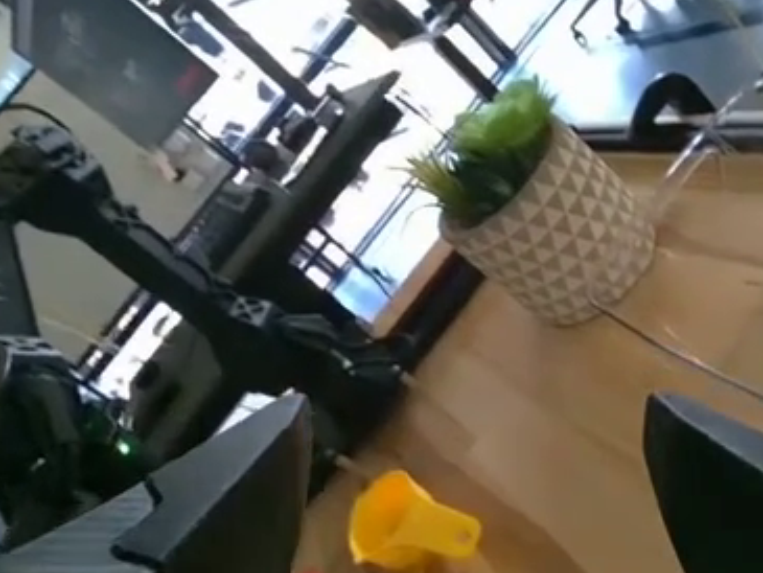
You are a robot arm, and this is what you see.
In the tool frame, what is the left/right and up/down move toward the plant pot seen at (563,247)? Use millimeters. Right: 95 millimeters; down: 82 millimeters.
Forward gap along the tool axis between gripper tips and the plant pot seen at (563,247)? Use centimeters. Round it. About 39 centimeters.
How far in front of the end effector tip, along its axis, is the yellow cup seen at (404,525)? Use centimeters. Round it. About 31 centimeters.
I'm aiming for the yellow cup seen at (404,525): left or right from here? Left.
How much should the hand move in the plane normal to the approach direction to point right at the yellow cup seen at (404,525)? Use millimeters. Left: 23 millimeters; down: 267 millimeters.
